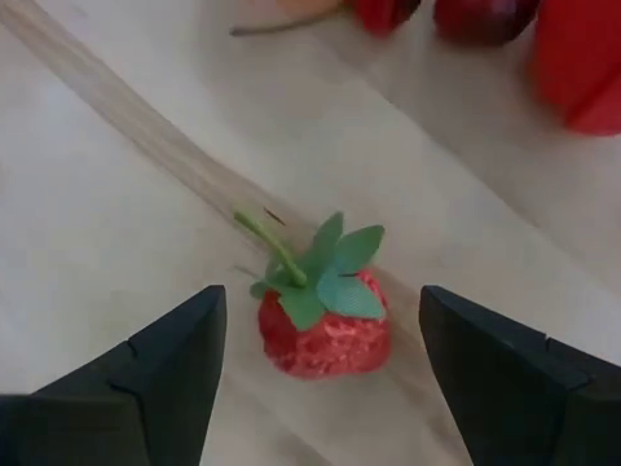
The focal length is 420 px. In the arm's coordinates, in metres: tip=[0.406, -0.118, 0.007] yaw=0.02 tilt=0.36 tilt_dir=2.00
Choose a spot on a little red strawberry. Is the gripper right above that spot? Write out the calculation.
Little red strawberry: pixel (324, 317)
Going straight down, the gripper lands at: (334, 302)
Gap right in the image ≈ -0.001 m
Gap up in the image ≈ 0.000 m
Image right, in the arm's axes = (cos(yaw), sin(yaw)) = (cos(0.02), sin(0.02)) = (1.000, 0.020)
Image up, in the arm's axes = (-sin(yaw), cos(yaw)) = (-0.020, 1.000)
Move = gap right × image right + gap up × image up = -0.001 × (1.000, 0.020) + 0.000 × (-0.020, 1.000) = (-0.001, 0.000) m
Goal = tip + move = (0.406, -0.118) + (-0.001, 0.000) = (0.405, -0.118) m
Length of the move = √((-0.001)² + 0.000²) = 0.001 m
Lined up (within 0.02 m)? 0.001 < 0.02, so yes
